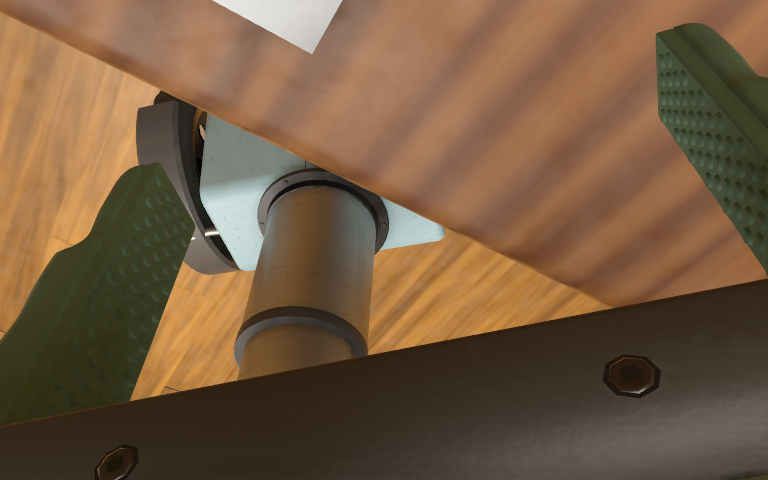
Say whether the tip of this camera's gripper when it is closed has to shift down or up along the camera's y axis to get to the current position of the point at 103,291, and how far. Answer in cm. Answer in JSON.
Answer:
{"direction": "down", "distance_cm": 3.2}

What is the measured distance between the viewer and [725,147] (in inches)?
4.27

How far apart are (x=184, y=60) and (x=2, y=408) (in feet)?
1.018

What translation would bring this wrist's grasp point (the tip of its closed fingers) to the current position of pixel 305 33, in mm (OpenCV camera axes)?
(-44, -81, 185)

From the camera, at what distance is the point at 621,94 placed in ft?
1.245

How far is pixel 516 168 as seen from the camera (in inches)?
16.44

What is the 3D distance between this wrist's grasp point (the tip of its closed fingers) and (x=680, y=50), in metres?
0.059

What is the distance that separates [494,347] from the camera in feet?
0.214

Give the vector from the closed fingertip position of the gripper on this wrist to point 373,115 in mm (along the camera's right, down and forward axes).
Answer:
(-10, -51, 245)

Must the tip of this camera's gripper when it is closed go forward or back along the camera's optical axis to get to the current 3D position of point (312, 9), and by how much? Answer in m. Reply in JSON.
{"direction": "forward", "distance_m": 0.176}

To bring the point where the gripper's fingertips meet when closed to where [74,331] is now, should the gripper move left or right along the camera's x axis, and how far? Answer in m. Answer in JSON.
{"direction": "left", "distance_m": 0.056}

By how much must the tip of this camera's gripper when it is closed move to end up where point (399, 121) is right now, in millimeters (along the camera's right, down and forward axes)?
(5, -48, 247)

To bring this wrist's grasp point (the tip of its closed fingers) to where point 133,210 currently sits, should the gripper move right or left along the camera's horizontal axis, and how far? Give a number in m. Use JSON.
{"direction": "left", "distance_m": 0.056}

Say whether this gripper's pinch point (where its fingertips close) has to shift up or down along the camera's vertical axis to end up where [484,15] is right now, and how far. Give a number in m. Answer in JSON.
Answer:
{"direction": "up", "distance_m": 0.095}

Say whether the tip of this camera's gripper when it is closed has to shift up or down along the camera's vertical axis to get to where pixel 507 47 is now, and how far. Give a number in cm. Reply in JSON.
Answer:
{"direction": "up", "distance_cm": 8.2}

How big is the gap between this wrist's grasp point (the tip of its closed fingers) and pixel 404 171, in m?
0.273

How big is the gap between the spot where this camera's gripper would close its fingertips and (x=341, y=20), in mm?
228

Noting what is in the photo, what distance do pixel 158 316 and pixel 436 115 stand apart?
0.925 ft

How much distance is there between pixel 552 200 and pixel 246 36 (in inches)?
8.47

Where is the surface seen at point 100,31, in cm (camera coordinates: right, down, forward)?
(-15.6, -11.5, 36.7)
